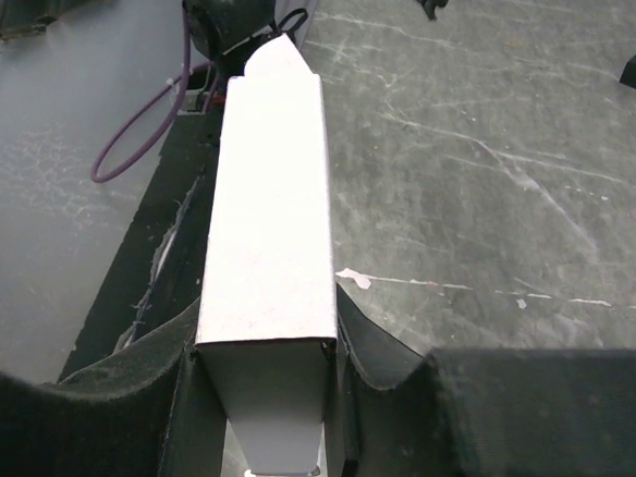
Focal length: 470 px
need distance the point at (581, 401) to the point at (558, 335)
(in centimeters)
around 37.0 centimeters

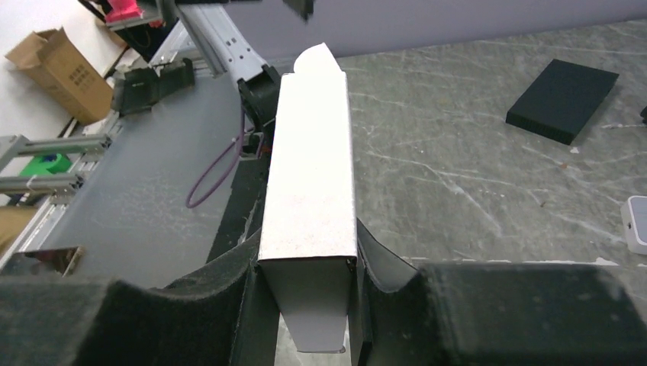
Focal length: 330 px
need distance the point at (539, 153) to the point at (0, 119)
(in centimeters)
around 285.5 centimeters

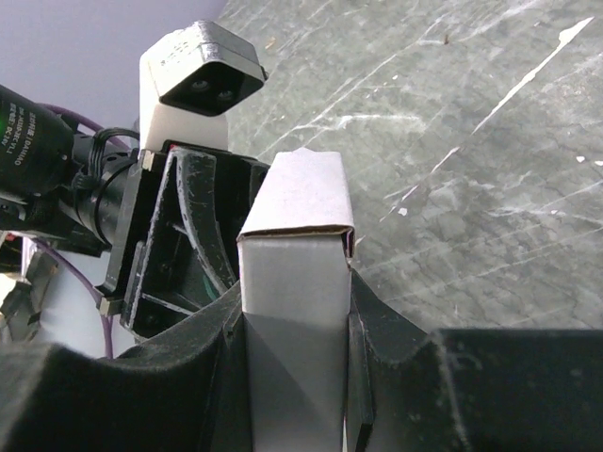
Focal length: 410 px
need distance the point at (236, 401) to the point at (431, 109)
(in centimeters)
around 28.7 centimeters

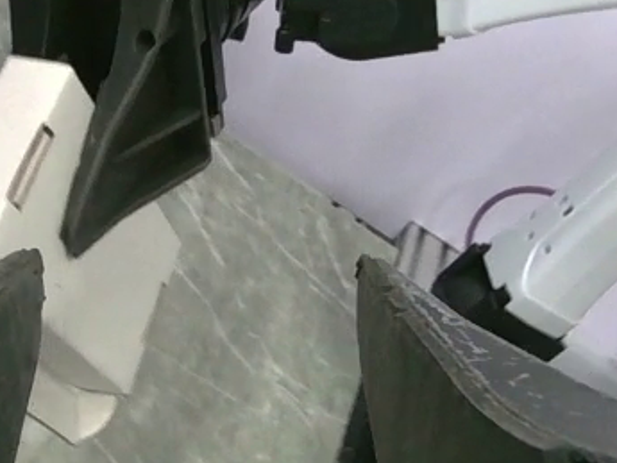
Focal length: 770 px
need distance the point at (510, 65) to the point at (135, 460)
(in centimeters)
around 51.1 centimeters

